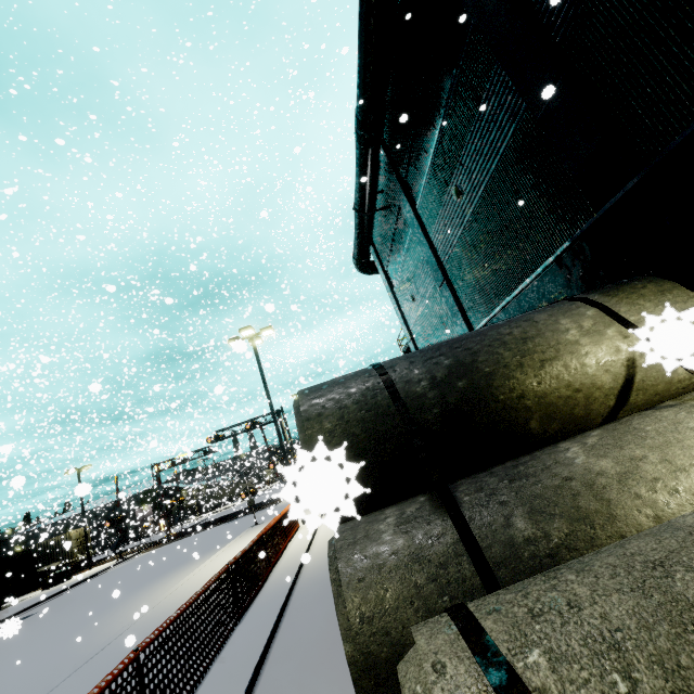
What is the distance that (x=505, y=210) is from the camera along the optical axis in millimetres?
9242

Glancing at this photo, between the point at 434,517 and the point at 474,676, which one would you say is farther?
the point at 434,517

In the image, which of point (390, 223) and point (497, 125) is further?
point (390, 223)

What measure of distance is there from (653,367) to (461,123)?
8643 mm

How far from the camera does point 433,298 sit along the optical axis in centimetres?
1634

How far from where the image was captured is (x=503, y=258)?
394 inches

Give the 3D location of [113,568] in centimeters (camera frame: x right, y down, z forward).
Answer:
(-2019, 1916, 2998)

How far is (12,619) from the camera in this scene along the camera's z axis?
3457mm

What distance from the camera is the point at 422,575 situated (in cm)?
293

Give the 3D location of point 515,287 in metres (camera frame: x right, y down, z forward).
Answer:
(4.82, -1.69, 9.91)

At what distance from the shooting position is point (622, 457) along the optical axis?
3.39 meters

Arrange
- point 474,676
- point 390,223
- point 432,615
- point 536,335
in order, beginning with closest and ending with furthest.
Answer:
point 474,676 < point 432,615 < point 536,335 < point 390,223

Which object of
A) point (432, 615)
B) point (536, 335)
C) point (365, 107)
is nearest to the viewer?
point (432, 615)

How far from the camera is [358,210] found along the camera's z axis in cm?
1786

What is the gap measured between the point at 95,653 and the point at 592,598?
1191cm

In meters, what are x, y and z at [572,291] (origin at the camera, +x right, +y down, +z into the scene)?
(5.13, -1.27, 7.92)

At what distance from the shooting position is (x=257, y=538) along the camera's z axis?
9922 mm

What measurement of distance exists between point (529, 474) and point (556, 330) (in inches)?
81.9

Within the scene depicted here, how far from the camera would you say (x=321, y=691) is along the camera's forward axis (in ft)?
14.5

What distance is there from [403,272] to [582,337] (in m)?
15.4

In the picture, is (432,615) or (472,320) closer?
(432,615)

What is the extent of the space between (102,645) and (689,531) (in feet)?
41.4

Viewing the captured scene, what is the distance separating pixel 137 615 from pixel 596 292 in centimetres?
1324
